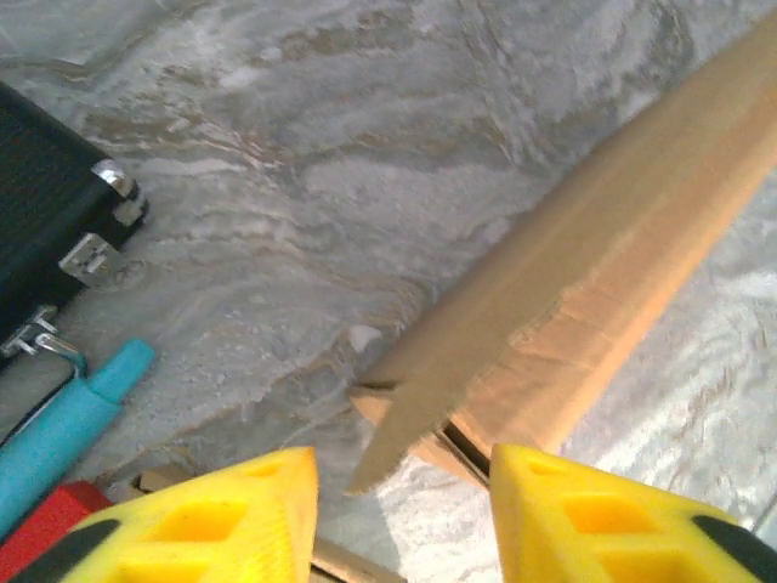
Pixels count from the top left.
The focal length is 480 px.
Pretend the robot grabs the black case at (74, 207) and brings it to the brown paper box at (543, 355). Does the gripper carry it left or right in the frame?
Right
with the black case at (74, 207) as reference, is the brown paper box at (543, 355) up or down in the image
Down
Would the gripper's fingertips stop short of the brown paper box at (543, 355) on a forward move of 10 centimeters? (yes/no)
No
Looking at this image, if the gripper moves 30 centimeters forward, will the fingertips stop short of the black case at (74, 207)? (yes/no)
No
